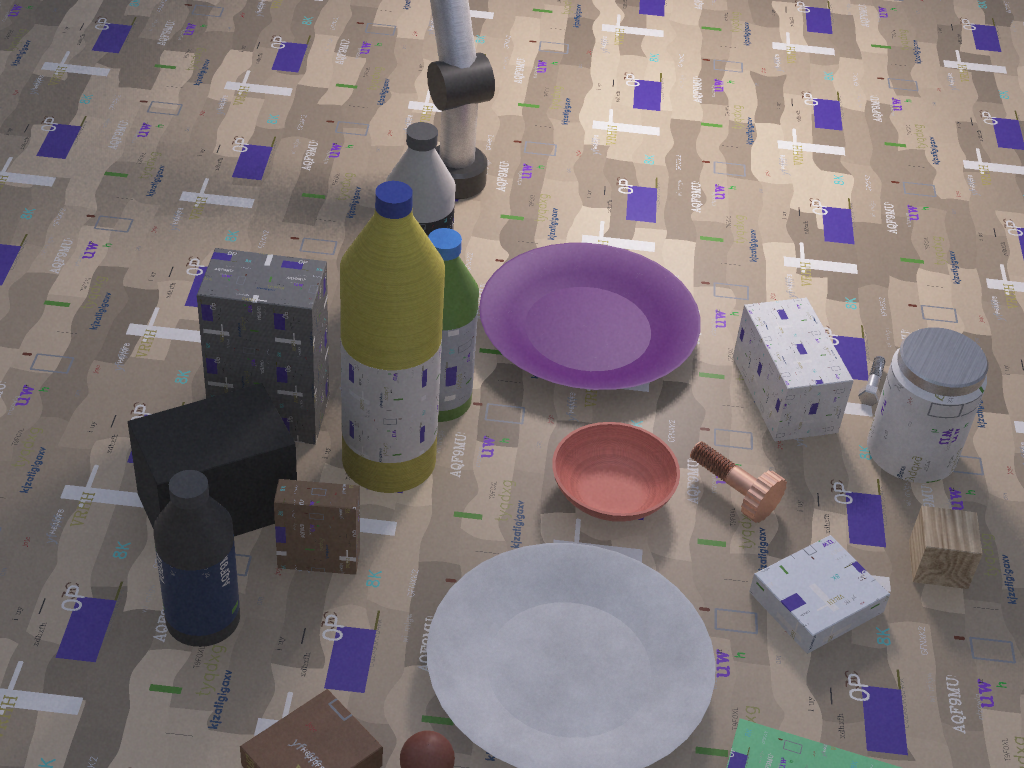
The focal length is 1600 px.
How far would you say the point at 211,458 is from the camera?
135.4cm

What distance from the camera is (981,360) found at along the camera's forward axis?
4.779 feet

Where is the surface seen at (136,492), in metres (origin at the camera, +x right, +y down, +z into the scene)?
(-0.340, 0.098, 1.447)

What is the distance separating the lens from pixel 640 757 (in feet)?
4.12

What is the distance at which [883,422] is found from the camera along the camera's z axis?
1.50 metres

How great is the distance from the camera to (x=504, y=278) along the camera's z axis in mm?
1667

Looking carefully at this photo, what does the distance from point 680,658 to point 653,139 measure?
2.524 feet

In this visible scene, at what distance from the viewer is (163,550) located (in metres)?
1.25

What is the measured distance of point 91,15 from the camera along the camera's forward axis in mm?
2018

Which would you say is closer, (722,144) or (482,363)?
(482,363)

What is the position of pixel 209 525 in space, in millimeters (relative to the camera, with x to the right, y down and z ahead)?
(-237, 111, 1250)

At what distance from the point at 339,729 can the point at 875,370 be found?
68.1 centimetres

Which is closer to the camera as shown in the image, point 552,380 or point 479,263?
point 552,380

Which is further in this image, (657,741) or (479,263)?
(479,263)

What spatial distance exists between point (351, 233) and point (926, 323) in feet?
2.04

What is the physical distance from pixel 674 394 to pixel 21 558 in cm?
63.6

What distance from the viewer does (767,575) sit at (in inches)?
54.76
